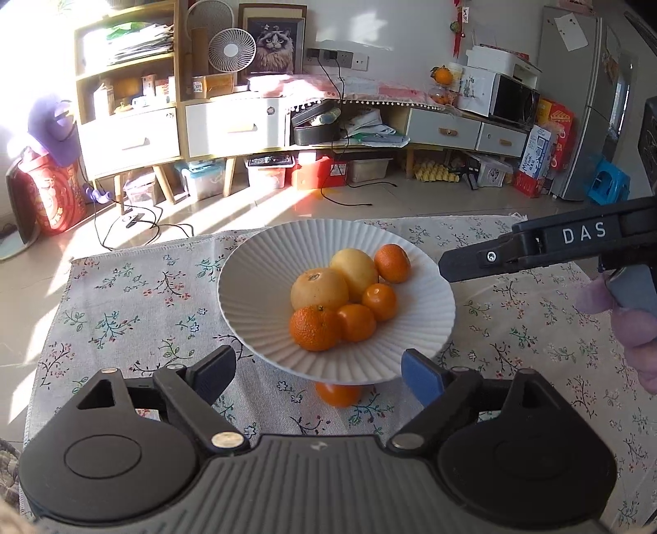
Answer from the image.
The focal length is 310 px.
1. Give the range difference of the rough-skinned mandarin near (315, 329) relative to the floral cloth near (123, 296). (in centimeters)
-5.9
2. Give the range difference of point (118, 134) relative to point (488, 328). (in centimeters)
51.1
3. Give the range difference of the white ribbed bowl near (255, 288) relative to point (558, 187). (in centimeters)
-130.0
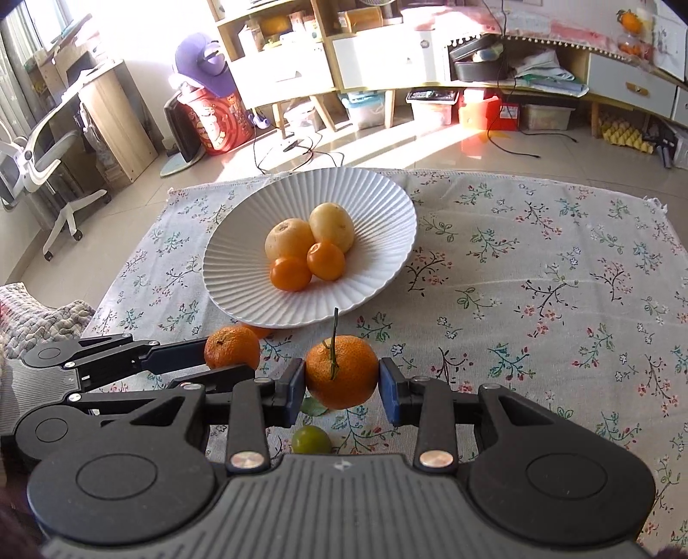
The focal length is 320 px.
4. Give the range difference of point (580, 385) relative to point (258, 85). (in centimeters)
-81.5
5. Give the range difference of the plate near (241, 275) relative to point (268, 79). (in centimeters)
-67.9
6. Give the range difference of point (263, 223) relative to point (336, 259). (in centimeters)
7.5
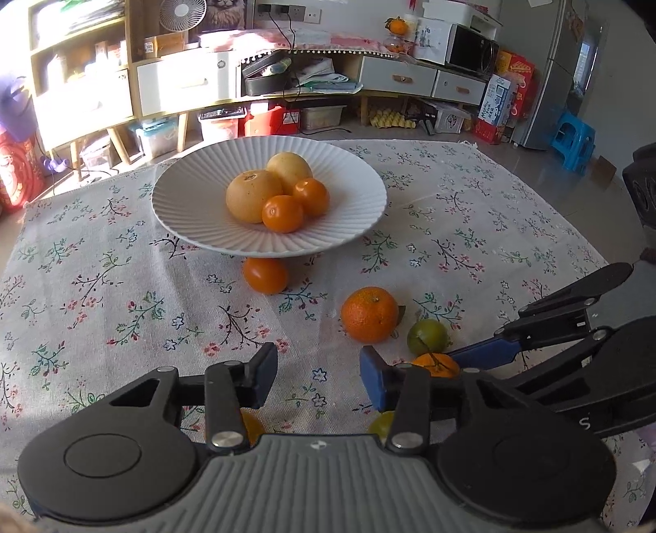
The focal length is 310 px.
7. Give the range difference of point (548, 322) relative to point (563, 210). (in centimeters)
-109.7
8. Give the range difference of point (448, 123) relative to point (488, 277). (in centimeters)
122.3
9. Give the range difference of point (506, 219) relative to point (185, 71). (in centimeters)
-46.7
